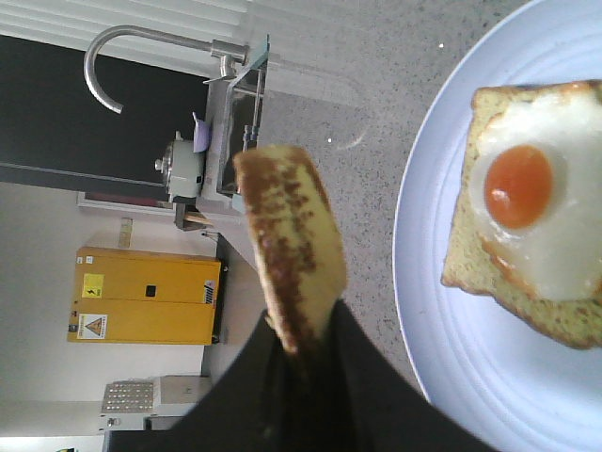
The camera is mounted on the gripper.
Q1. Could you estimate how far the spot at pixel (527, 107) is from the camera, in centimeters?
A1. 21.8cm.

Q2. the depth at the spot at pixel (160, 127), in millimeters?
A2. 1918mm.

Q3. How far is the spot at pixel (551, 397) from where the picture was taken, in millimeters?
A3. 218mm.

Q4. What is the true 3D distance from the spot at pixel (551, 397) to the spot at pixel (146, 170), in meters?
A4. 1.876m.

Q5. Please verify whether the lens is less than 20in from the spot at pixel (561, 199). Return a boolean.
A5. True

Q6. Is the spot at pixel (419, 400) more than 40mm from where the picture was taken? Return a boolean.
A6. True

